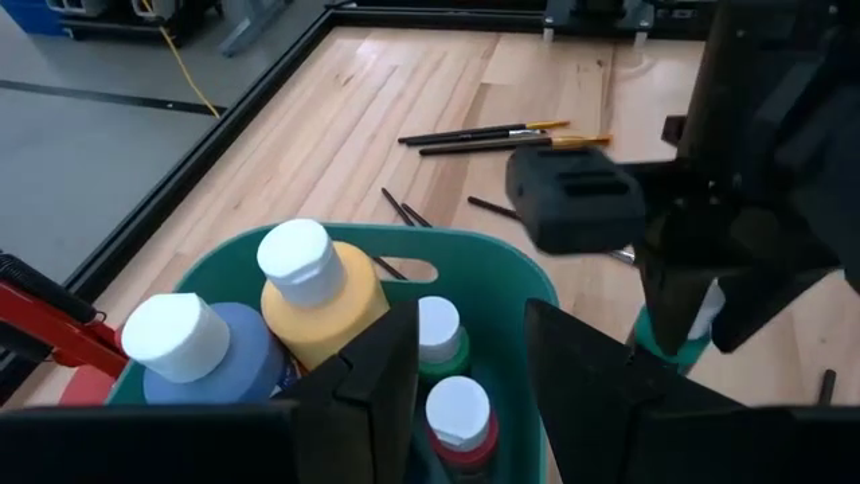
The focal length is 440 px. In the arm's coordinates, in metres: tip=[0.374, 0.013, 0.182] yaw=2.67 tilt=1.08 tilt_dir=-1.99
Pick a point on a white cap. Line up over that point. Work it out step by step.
White cap: at (175, 331)
Spot straight below the gripper: (481, 443)
Offset right in the picture: about -0.099 m
Offset up in the picture: about 0.015 m
Picture right, in the arm's axes = (cos(yaw), sin(yaw)) = (cos(2.67), sin(2.67)) = (-0.891, 0.454)
Picture up, in the arm's axes = (-sin(yaw), cos(yaw)) = (-0.454, -0.891)
Move = offset right * picture right + offset up * picture up = -0.099 * (-0.891, 0.454) + 0.015 * (-0.454, -0.891) = (0.081, -0.058) m
New position = tip + move = (0.374, 0.013) + (0.081, -0.058) = (0.455, -0.045) m
Distance to move = sqrt(0.081^2 + (-0.058)^2) = 0.100 m
Lined up already (within 0.02 m)? 0.100 >= 0.02, so no
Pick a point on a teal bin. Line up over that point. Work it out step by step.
Teal bin: at (491, 277)
Spot straight below the gripper: (481, 443)
Offset right in the picture: about 0.010 m
Offset up in the picture: about 0.077 m
Picture right, in the arm's axes = (cos(yaw), sin(yaw)) = (cos(2.67), sin(2.67)) = (-0.891, 0.454)
Picture up, in the arm's axes = (-sin(yaw), cos(yaw)) = (-0.454, -0.891)
Move = offset right * picture right + offset up * picture up = 0.010 * (-0.891, 0.454) + 0.077 * (-0.454, -0.891) = (-0.044, -0.064) m
New position = tip + move = (0.374, 0.013) + (-0.044, -0.064) = (0.330, -0.051) m
Distance to move = sqrt((-0.044)^2 + (-0.064)^2) = 0.078 m
Lined up already (within 0.02 m)? 0.078 >= 0.02, so no
